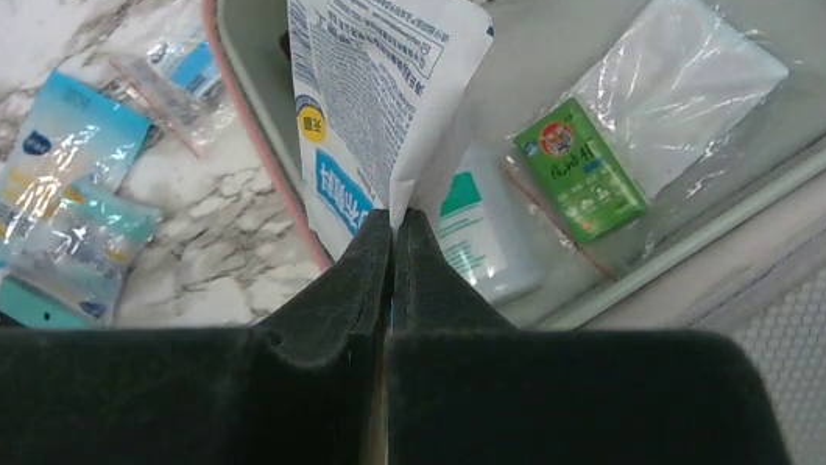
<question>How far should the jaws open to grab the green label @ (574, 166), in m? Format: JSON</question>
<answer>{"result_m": 0.033}</answer>
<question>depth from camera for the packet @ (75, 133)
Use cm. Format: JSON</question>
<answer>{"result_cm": 38.6}</answer>
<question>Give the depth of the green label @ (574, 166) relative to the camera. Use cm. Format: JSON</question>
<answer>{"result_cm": 26.5}</answer>
